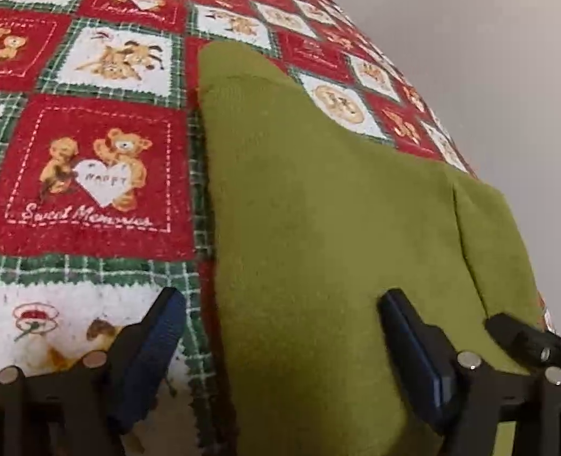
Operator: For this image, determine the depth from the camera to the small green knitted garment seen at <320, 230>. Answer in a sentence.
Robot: I'd say 10.2 cm.
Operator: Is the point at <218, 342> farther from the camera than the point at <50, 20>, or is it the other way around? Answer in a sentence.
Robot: The point at <50, 20> is the more distant one.
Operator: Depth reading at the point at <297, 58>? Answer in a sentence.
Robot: It's about 28.9 cm away.
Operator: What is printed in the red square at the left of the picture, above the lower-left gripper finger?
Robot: It shows two teddy bears with a white heart between them and the words "Sweet Memories" below.
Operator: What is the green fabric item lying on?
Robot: It is lying on a cloth with a red and white patchwork pattern of teddy bears.
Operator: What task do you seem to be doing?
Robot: Handling or folding a garment
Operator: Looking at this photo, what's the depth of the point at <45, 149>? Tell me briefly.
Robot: 11.1 cm or so.
